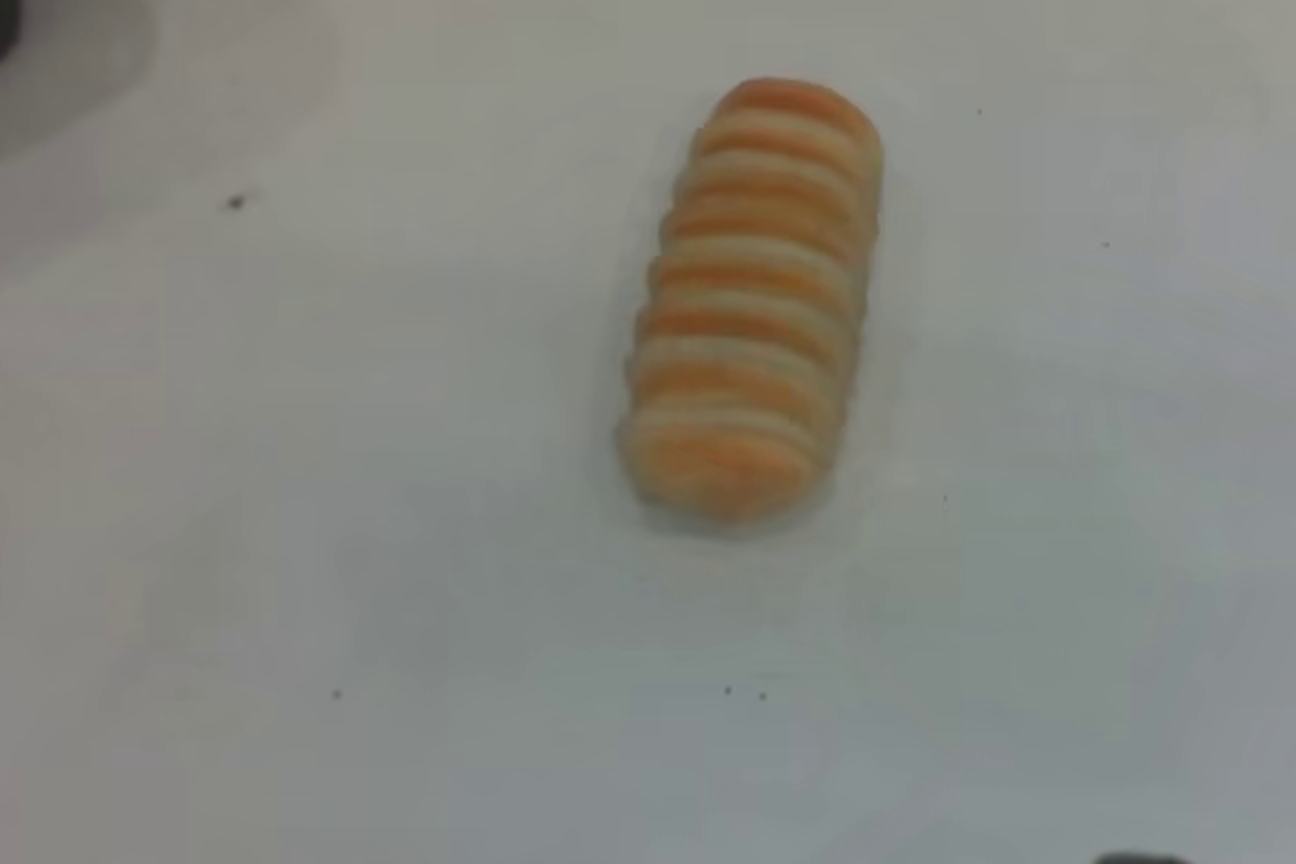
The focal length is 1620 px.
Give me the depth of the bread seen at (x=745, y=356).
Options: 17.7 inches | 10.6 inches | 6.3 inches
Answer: 17.7 inches
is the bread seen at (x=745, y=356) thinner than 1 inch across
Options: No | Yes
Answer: No
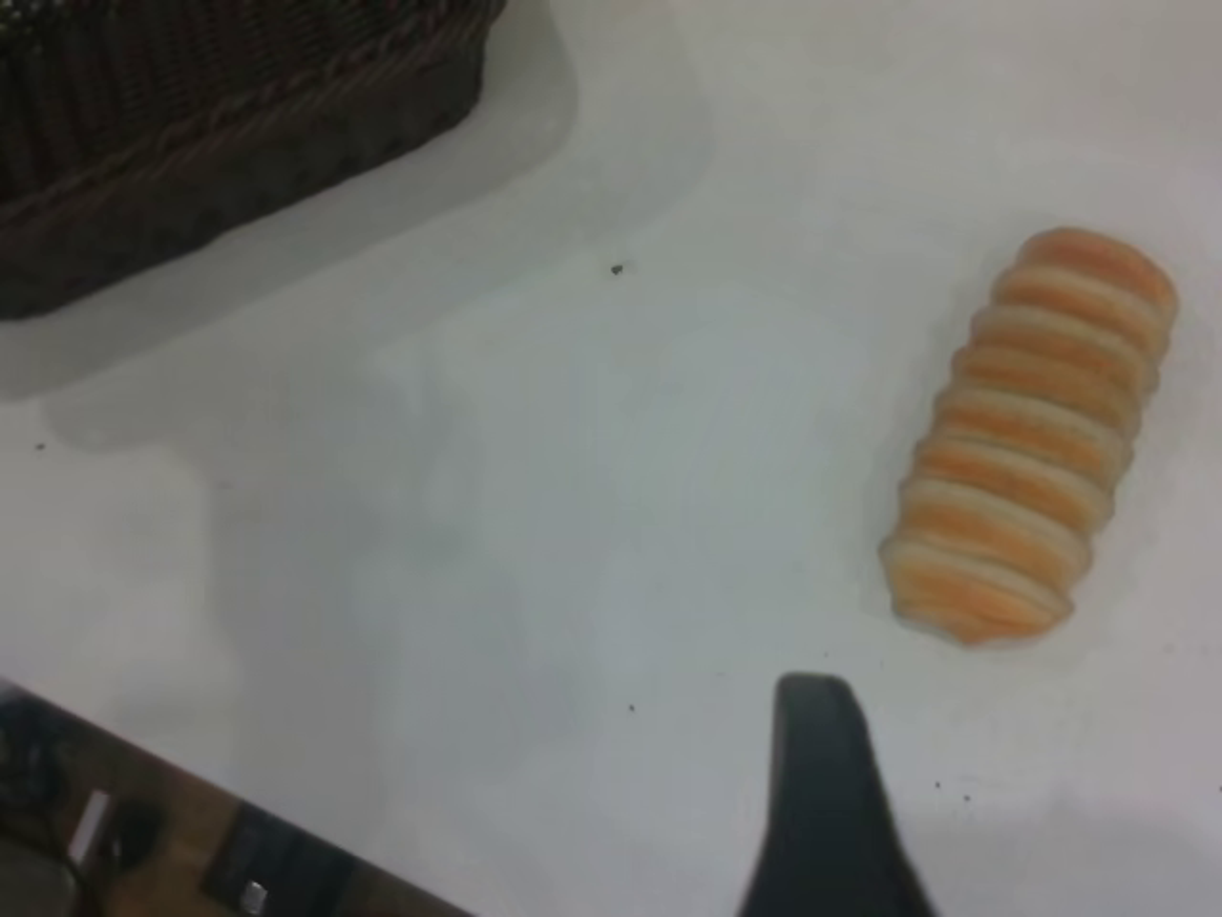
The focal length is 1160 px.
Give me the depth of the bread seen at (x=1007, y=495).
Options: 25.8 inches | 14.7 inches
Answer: 14.7 inches
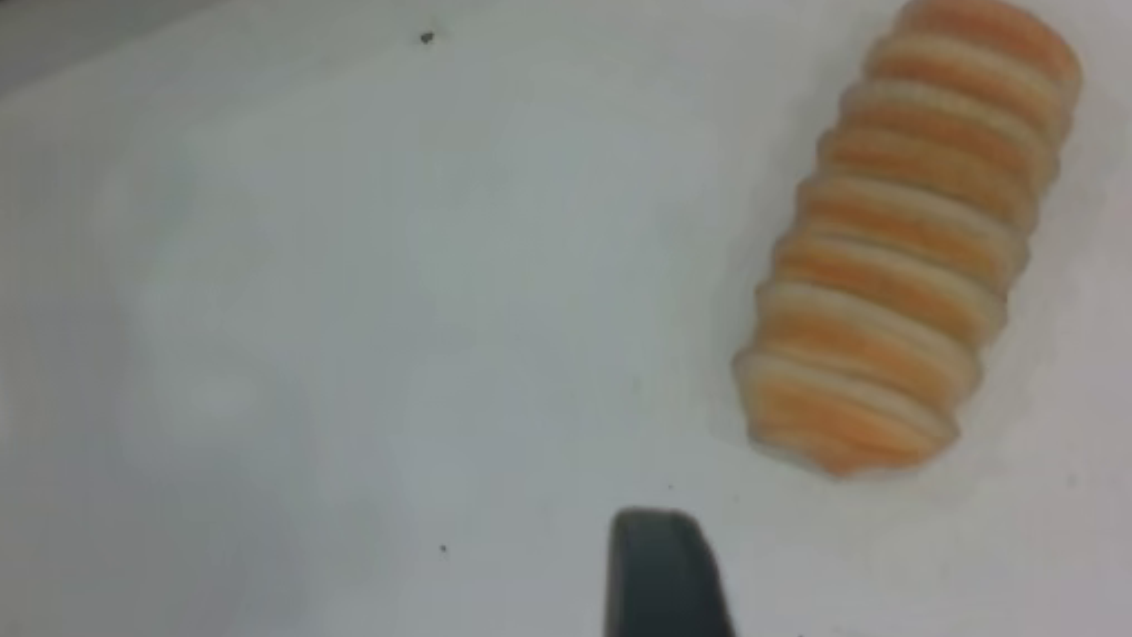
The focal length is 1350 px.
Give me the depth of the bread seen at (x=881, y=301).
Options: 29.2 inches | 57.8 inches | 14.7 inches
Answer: 14.7 inches
